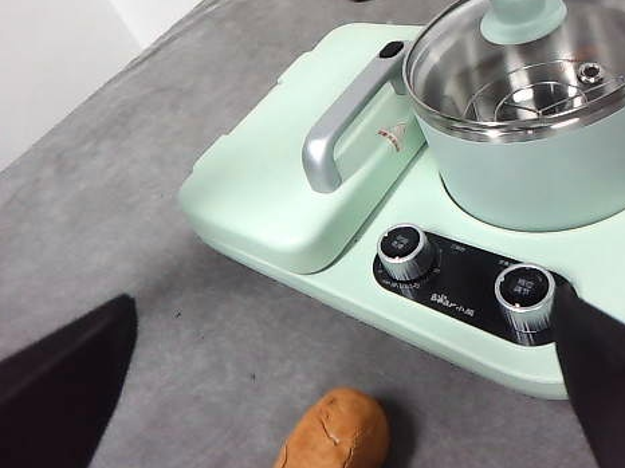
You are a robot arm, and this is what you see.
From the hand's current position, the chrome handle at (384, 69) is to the right.
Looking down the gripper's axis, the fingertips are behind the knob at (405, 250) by 0.233 metres.
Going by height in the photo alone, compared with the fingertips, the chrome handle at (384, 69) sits higher.
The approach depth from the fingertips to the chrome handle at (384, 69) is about 0.337 metres.
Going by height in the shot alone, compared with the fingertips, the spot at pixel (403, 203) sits higher.
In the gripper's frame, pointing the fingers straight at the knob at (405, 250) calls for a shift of 0.039 metres to the right and 0.115 metres down.
